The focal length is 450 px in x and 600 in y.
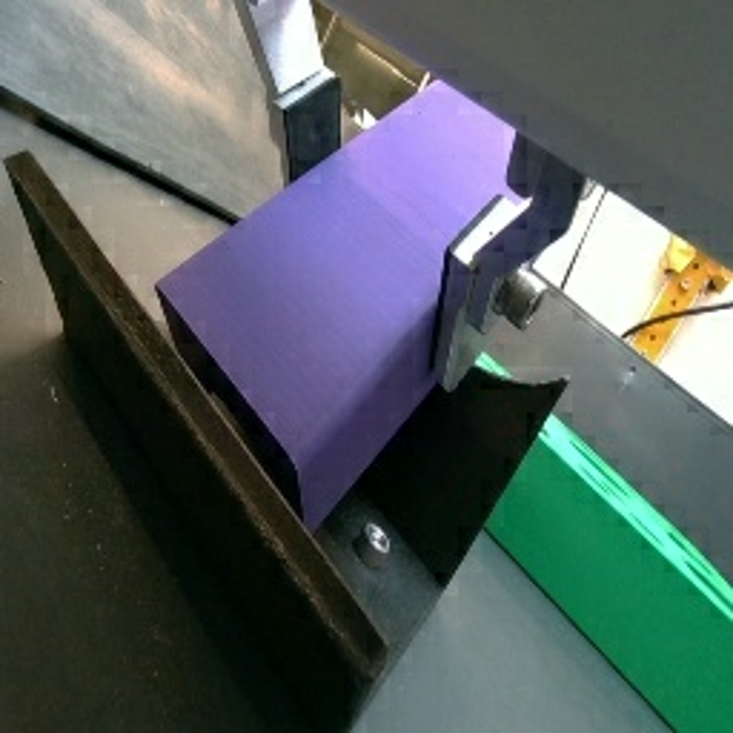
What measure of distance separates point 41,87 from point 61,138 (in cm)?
2.2

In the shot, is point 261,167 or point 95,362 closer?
point 95,362

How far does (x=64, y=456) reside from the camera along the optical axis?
0.341 ft

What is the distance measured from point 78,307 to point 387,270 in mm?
78

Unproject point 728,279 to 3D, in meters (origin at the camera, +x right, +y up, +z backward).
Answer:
(0.444, 0.079, -0.530)

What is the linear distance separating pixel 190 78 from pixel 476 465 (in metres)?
0.35

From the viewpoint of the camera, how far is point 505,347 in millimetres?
560

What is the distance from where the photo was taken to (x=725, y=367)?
0.54 m

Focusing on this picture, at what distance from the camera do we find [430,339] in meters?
0.13

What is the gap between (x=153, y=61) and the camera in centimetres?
33.3

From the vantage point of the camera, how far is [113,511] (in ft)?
0.33

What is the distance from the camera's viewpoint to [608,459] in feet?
1.65

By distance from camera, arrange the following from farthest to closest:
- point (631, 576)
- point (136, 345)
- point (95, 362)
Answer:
point (631, 576), point (95, 362), point (136, 345)

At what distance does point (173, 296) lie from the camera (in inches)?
4.73

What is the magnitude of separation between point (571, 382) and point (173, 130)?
0.46 meters

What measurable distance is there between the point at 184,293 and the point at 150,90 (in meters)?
0.27

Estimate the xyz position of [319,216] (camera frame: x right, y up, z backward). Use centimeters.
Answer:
(-1.2, 3.4, -13.5)

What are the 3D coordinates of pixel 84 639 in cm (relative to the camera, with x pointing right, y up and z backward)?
(-4.8, -3.6, -7.8)

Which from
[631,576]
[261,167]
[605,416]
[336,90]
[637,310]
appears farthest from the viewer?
[637,310]

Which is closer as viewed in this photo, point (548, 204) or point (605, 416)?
point (548, 204)

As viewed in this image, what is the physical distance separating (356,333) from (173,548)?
0.06 metres

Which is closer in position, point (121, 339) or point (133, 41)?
point (121, 339)

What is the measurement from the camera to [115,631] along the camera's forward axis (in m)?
0.08
